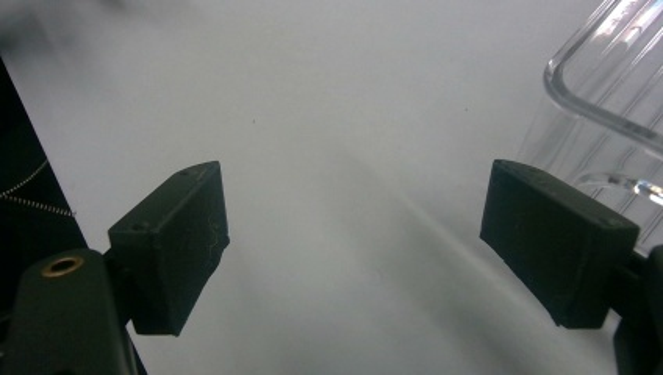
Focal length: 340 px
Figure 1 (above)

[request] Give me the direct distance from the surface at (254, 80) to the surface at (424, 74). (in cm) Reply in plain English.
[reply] 9.9 cm or so.
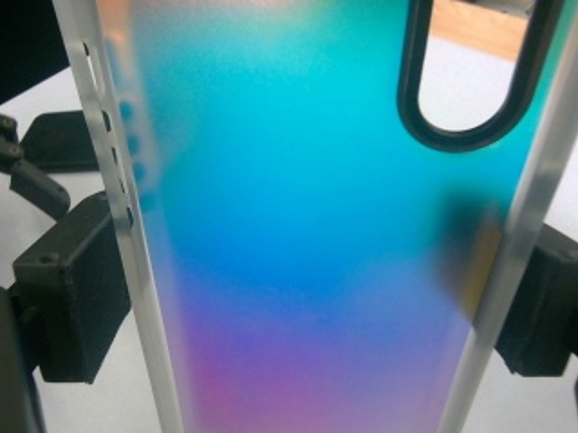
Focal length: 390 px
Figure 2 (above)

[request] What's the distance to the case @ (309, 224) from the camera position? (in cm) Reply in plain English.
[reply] 7.2 cm or so.
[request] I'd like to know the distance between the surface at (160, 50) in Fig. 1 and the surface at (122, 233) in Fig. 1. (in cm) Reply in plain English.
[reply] It's about 22.0 cm.
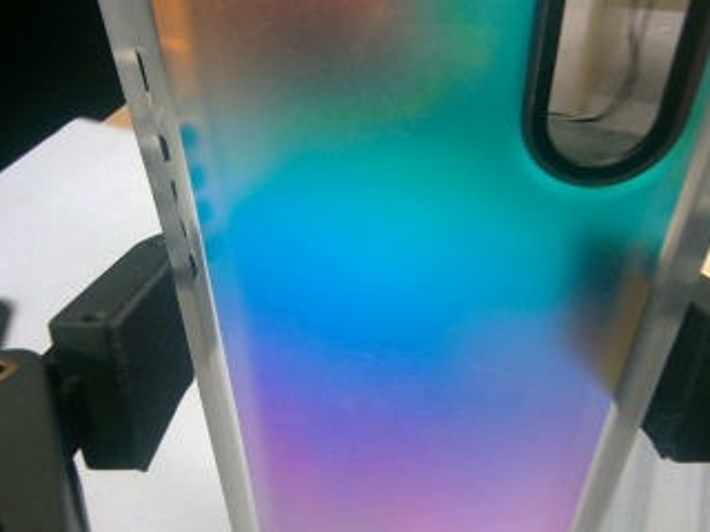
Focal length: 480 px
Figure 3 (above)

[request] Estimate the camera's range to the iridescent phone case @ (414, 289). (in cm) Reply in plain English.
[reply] 7.3 cm, roughly.
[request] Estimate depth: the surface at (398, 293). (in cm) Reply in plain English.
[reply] The depth is 7.3 cm.
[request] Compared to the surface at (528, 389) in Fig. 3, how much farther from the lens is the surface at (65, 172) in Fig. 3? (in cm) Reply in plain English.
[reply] Just about 42.9 cm.
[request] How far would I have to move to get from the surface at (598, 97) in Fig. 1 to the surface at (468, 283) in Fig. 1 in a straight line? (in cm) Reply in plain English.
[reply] Roughly 9.9 cm.
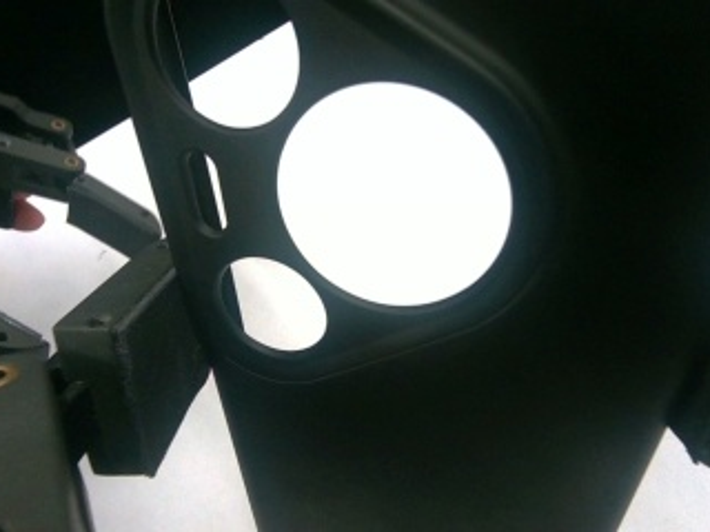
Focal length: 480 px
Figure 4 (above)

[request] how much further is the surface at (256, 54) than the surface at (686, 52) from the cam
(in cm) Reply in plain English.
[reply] Close to 41.5 cm.
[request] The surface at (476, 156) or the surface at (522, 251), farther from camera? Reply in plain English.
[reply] The surface at (476, 156) is the more distant one.
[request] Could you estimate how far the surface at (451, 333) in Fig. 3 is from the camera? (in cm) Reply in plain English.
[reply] I'd estimate 7.6 cm.
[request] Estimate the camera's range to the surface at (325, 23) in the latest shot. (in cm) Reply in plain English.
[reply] About 6.0 cm from the camera.
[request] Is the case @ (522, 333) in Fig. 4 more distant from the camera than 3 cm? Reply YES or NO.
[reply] YES
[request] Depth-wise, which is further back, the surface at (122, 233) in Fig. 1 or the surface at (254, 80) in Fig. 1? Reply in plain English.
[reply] That would be the surface at (254, 80) in Fig. 1.
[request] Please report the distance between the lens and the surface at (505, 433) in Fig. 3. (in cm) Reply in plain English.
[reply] 8.6 cm.
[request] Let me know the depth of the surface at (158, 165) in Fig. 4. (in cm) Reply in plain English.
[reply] About 7.5 cm.
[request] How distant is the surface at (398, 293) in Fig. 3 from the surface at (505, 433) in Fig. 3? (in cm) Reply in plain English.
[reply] About 3.5 cm, straight-line.
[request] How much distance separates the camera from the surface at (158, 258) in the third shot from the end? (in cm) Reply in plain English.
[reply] Roughly 7.6 cm.
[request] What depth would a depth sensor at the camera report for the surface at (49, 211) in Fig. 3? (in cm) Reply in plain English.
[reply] 46.8 cm from the camera.
